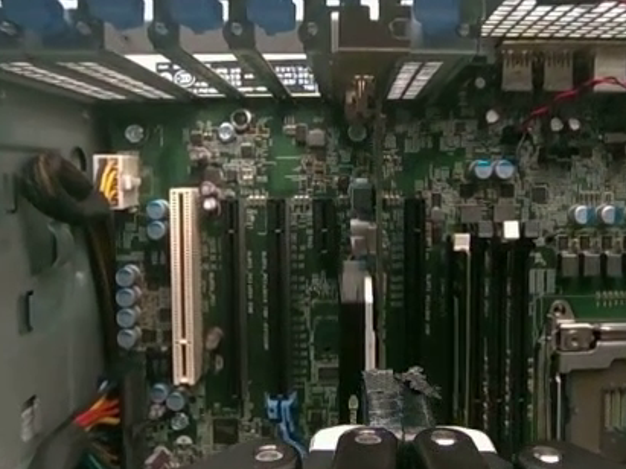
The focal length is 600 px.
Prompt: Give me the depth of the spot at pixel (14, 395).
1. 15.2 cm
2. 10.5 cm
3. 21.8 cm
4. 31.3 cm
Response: 3. 21.8 cm

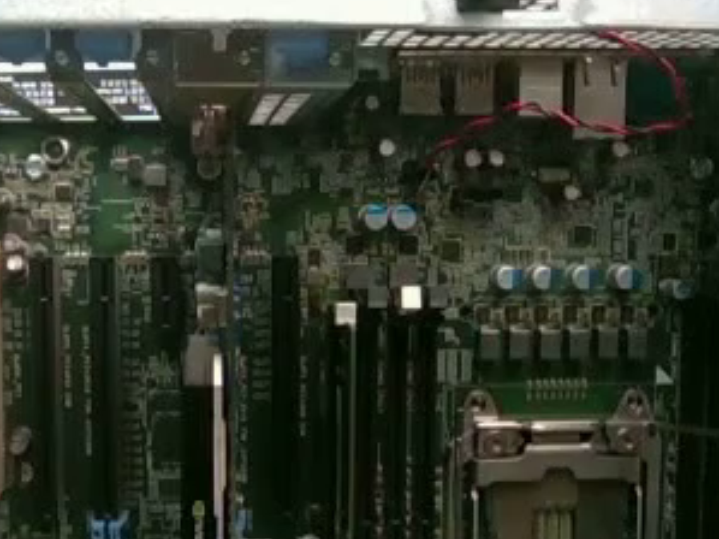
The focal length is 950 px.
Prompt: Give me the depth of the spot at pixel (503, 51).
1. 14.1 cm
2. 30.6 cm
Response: 2. 30.6 cm

